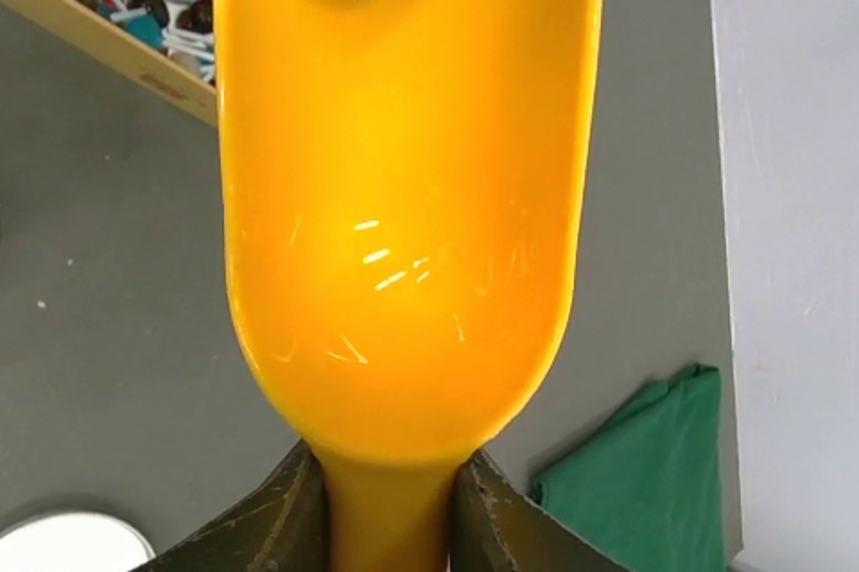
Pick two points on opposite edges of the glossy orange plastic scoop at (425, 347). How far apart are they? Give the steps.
True span: about 5.3 cm
Opposite edges: (244, 347), (555, 347)
Apparent span = 555 - 244 = 311 px
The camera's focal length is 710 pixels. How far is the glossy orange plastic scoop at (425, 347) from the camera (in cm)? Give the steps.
Distance = focal length * true span / apparent span = 710 * 5.3 / 311 = 12.1 cm
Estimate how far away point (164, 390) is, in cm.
32.4
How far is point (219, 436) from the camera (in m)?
0.35
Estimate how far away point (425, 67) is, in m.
0.11
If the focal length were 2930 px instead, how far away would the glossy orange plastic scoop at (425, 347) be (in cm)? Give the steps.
Distance = focal length * true span / apparent span = 2930 * 5.3 / 311 = 49.9 cm
